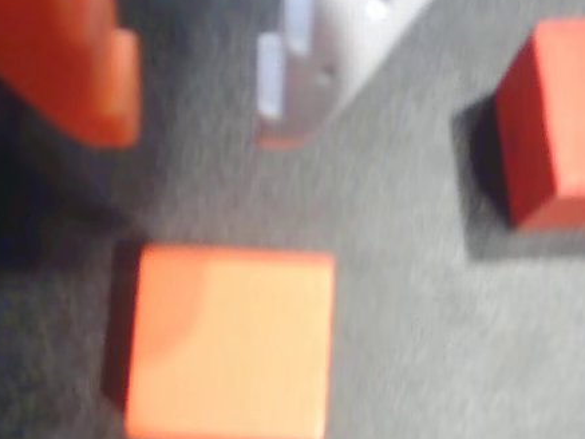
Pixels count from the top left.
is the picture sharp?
no, it's quite blurry and grainy.

Let me know the depth of the point at [210, 26]. Say it as you would aloud.
seven inches

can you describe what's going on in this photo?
two gripper fingers, one orange and one silvery grey, reach in from the top over a grey, speckled surface. a bright orange block sits near the bottom, and a redder block is partly cut off at the right edge. the gripper looks open and isn't holding anything.

How far does the camera sit from the orange cube at [229, 348]? Say it as you would aloud.
five inches

distance from camera to the point at [205, 398]? Say it as you would aloud.
five inches

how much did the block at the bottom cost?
can't tell from a photo

